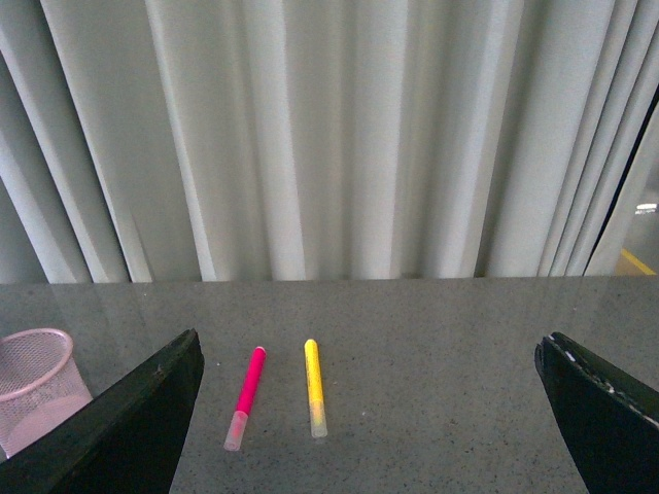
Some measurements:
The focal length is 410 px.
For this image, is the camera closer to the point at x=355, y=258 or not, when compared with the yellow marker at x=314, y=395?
nope

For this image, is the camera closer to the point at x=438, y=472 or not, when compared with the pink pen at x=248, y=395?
yep

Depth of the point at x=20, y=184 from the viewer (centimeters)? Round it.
57 centimeters from the camera.

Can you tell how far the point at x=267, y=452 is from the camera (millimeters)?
Close to 396 millimeters.

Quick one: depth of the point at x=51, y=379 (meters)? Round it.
The point at x=51, y=379 sits about 0.36 meters away.

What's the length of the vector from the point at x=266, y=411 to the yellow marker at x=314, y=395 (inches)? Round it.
~2 inches

